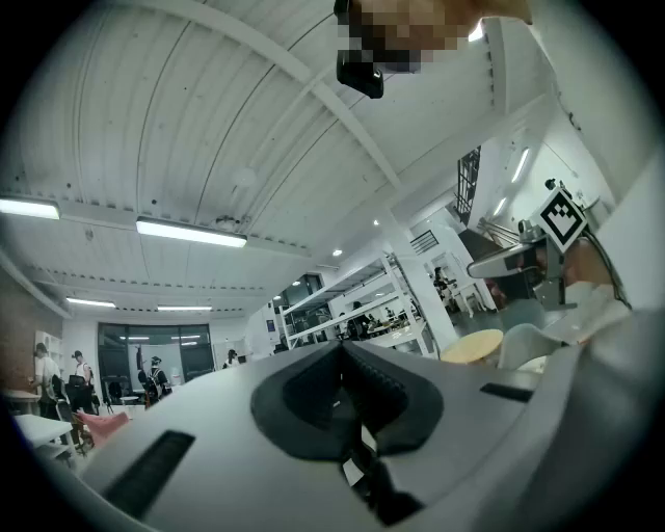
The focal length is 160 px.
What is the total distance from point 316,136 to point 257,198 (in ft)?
2.987

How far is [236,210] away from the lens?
5.232 feet

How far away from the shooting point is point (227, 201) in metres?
1.437

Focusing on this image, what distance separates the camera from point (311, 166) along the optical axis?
4.789 feet

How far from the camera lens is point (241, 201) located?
59.81 inches

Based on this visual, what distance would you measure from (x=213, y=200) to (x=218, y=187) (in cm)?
17.4

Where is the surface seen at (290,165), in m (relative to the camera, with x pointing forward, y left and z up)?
(1.372, 0.434, 1.011)

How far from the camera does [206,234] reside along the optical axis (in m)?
1.305

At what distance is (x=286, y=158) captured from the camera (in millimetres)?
1289

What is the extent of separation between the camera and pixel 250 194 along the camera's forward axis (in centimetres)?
149.8

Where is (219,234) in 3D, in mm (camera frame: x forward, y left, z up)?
(1398, 1184, 341)

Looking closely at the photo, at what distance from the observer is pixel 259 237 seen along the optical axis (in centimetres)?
216.0

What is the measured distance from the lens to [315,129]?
1.119 m

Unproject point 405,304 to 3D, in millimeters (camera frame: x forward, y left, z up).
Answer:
(1281, -626, -331)

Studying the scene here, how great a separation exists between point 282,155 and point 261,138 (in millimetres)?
250
